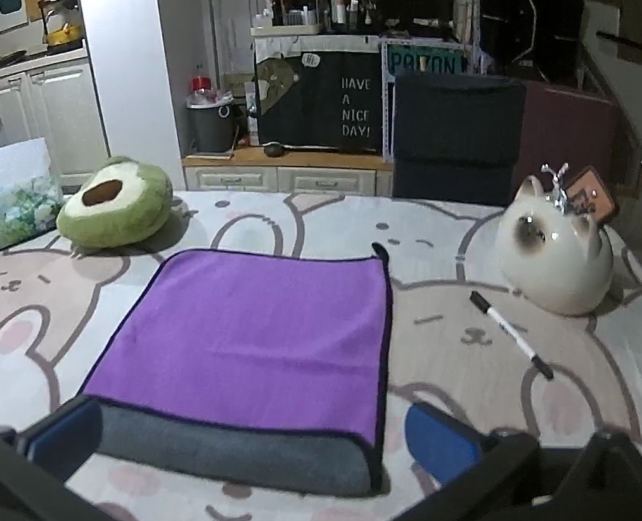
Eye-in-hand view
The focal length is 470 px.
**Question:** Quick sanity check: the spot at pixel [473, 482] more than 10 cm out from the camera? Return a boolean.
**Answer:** false

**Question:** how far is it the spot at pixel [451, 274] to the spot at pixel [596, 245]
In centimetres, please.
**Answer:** 19.1 cm

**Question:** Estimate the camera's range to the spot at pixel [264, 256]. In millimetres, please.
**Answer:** 619 mm

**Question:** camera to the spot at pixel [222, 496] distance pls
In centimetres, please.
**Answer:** 33.2 cm

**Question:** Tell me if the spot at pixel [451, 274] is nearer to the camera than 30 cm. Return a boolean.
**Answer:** false

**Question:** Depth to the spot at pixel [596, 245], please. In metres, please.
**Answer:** 0.474 m

